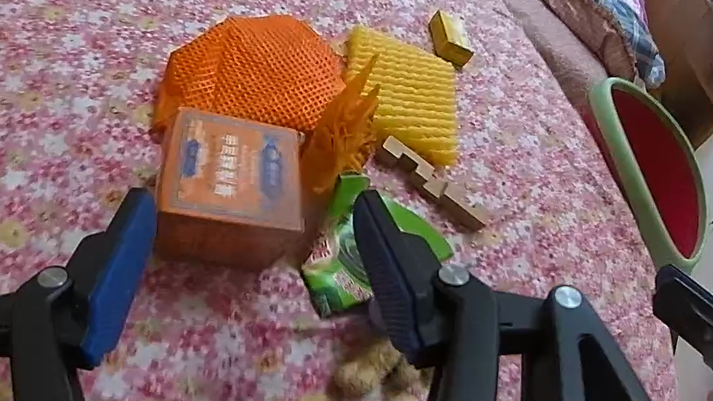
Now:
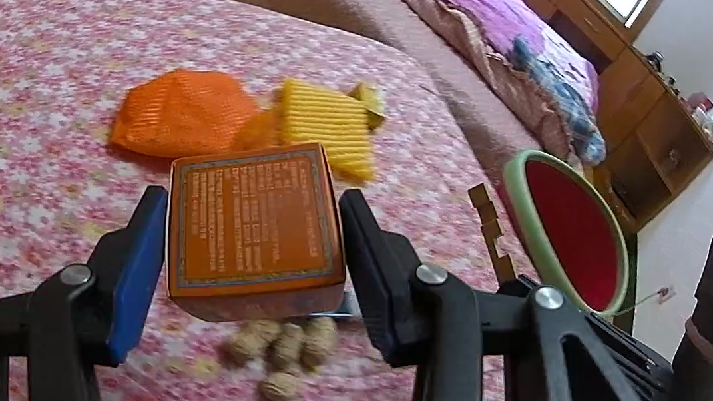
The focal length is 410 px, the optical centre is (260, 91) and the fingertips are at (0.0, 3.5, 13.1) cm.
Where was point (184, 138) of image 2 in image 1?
[252, 106]
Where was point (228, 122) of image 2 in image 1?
[305, 79]
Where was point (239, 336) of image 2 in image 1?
[352, 364]
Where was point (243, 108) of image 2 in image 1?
[319, 57]
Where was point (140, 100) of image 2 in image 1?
[187, 64]
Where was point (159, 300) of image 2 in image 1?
[247, 327]
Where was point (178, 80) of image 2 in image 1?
[232, 32]
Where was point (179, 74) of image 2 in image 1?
[232, 24]
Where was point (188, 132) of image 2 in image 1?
[255, 99]
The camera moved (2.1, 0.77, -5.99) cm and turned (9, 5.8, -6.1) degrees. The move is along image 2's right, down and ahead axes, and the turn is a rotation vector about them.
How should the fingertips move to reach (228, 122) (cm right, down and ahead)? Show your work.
Match in image 1: (305, 79)
Lens distortion: small
With the camera's turn undone = (305, 79) rotated by (-9, -5.8, 6.1) degrees = (261, 146)
Disparity in x = 261 - 228 = 33 px
Pixels from centre = 261 - 260 = 1 px
Depth = (focal length * move right - pixels from centre * move ahead) / disparity = (410 * 2.1 - 1 * (-5.99)) / 33 = (861 - (-5.99)) / 33 = 866.99 / 33 = 26.3 cm
Right of the camera = (x - centre x) * depth / focal length = (228 - 260) * 26.3 / 410 = -2.1 cm
Down from the camera = (y - centre y) * depth / focal length = (122 - 91) * 26.3 / 410 = 2.0 cm
Offset = (right, down, depth) - fingertips = (-2.1, 2.0, 26.3) - (0.0, 3.5, 13.1) = (-2.1, -1.5, 13.2) cm
Between the fingers? no
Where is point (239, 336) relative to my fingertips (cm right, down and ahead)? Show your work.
Match in image 1: (352, 364)
Lens distortion: too large to triangulate
Depth by eye ≈ 17.6 cm
Right of the camera ≈ -1.0 cm
Down from the camera ≈ 12.0 cm
Offset = (right, down, depth) - fingertips = (-1.0, 12.0, 17.6) - (0.0, 3.5, 13.1) = (-1.0, 8.5, 4.5) cm
Between the fingers? no
